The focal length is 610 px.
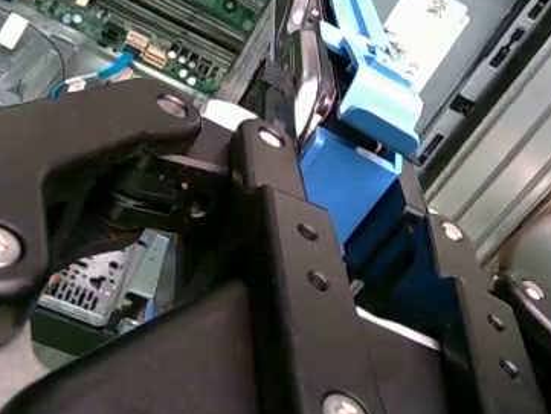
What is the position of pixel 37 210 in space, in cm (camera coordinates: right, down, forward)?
(-2.9, 0.0, 7.3)

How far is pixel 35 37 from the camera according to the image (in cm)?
48.5

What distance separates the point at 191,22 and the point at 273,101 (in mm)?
372

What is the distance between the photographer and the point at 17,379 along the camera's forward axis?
65 mm

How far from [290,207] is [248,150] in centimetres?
1.8

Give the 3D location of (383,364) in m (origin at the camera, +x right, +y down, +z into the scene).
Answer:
(0.015, 0.022, 0.087)

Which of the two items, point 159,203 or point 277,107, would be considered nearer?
point 159,203

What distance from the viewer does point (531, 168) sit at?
58.6cm

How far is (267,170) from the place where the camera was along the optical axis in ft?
0.338

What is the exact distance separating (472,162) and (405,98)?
47.8 centimetres

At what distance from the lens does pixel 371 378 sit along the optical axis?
72 millimetres

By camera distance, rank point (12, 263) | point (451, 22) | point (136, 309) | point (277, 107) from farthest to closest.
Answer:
point (136, 309)
point (451, 22)
point (277, 107)
point (12, 263)

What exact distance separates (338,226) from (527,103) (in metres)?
0.476

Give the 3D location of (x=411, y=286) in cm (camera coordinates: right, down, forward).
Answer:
(2.6, 1.5, 11.6)

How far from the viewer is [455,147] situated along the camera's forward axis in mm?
379

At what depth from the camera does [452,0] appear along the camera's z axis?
34.0cm

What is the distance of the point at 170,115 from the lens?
0.104 m

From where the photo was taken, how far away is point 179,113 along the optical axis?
0.106m

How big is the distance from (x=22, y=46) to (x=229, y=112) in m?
0.405

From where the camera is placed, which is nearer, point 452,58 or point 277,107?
point 277,107

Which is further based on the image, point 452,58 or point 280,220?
point 452,58

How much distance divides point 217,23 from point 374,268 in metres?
0.398

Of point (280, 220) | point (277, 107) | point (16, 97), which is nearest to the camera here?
point (280, 220)
